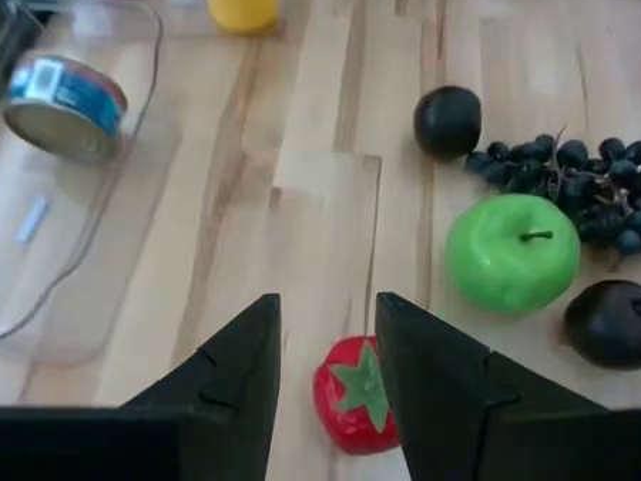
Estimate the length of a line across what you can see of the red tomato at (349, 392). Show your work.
True size ~ 6.0 cm
Opposite edges: (338, 341), (363, 452)
Size in the image = sqrt((363 - 338)**2 + (452 - 341)**2) = 114 px
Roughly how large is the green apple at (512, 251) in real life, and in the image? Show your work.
True size ~ 7.5 cm
Opposite edges: (512, 194), (512, 312)
Size in the image = 312 - 194 = 118 px
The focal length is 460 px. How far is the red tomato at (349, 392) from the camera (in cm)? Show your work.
Depth = focal length * true size / size in the image = 460 * 6.0 / 114 = 24.2 cm
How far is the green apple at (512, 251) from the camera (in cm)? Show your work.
Depth = focal length * true size / size in the image = 460 * 7.5 / 118 = 29.2 cm
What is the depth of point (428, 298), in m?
0.335
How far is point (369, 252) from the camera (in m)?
0.352
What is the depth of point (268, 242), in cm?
35.8
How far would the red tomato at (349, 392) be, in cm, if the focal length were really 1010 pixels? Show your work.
Depth = focal length * true size / size in the image = 1010 * 6.0 / 114 = 53.2 cm
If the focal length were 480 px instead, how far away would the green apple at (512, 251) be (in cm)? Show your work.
Depth = focal length * true size / size in the image = 480 * 7.5 / 118 = 30.5 cm
